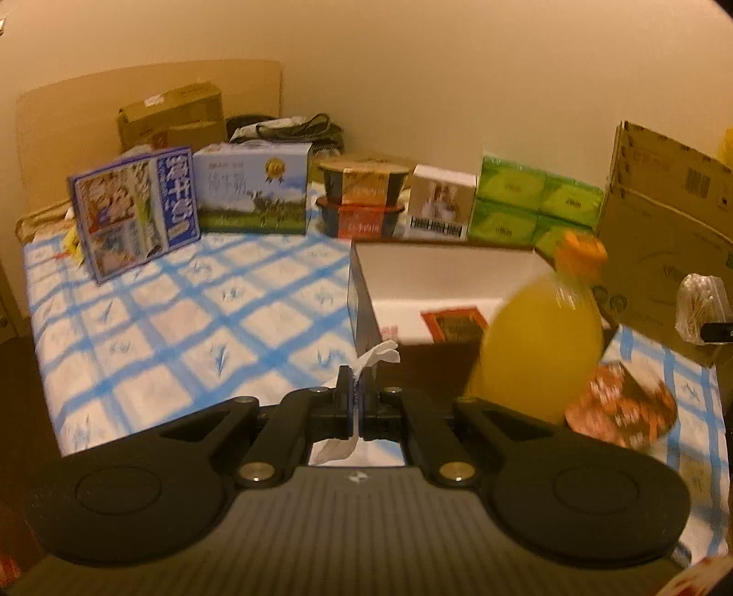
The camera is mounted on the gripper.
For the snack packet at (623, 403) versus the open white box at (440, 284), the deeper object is the open white box.
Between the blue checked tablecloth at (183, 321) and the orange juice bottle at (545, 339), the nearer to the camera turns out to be the orange juice bottle.
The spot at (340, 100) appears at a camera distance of 140.4 cm.
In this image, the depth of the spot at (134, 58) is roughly 93.0 cm.
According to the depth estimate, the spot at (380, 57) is 120.0 cm from the camera.
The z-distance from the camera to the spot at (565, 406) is 20.0 cm.
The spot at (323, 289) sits 60.0 cm from the camera.
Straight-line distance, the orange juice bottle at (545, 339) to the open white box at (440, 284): 40.1 cm.
